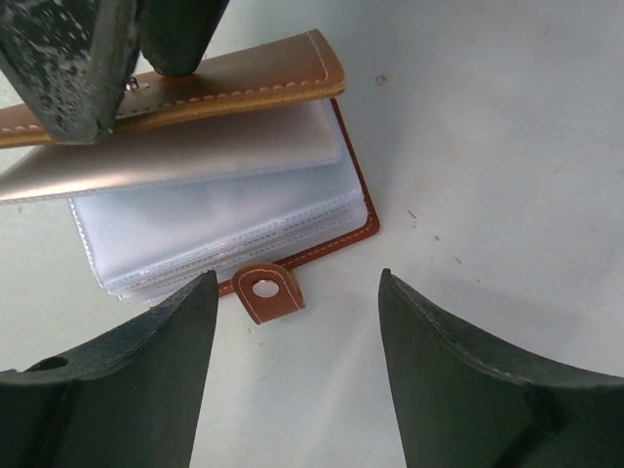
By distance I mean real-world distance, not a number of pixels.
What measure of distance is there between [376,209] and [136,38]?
0.125 metres

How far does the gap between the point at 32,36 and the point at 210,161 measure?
0.151 ft

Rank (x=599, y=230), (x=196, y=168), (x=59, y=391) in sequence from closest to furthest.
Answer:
(x=59, y=391) < (x=196, y=168) < (x=599, y=230)

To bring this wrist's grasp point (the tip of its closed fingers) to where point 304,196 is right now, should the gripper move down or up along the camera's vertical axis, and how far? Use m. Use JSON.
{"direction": "up", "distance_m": 0.030}

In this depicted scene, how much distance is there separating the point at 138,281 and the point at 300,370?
3.54 inches

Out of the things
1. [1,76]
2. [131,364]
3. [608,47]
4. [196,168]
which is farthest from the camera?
[608,47]

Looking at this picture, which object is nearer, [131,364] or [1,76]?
[131,364]

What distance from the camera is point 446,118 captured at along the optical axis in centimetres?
17.1

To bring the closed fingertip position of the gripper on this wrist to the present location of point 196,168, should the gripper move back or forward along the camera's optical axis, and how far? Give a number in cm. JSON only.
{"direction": "back", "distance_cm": 4.4}

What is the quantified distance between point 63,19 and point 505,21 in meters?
0.158

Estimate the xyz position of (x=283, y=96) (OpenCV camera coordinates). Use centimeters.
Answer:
(-0.6, -2.9, 9.0)

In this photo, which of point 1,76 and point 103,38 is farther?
point 1,76

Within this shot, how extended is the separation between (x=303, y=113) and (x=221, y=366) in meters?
0.129

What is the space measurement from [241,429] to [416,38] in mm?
191

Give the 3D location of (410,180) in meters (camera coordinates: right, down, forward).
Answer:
(0.041, -0.022, 0.177)

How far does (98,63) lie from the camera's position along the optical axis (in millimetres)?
67

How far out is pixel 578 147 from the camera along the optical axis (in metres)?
0.181

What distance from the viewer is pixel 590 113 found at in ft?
0.580

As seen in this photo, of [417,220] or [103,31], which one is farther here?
[417,220]

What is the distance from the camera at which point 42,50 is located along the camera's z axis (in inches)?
2.67

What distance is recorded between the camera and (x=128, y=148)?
0.343 ft

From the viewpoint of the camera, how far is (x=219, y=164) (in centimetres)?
10.6

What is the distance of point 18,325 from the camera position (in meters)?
0.177

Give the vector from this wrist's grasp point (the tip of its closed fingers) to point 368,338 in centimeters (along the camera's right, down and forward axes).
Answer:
(3.2, 3.2, 4.7)

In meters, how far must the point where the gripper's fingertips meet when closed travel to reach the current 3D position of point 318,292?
0.040

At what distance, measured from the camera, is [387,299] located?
0.134m

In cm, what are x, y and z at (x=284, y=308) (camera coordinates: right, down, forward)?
(-1.1, 2.9, 16.5)
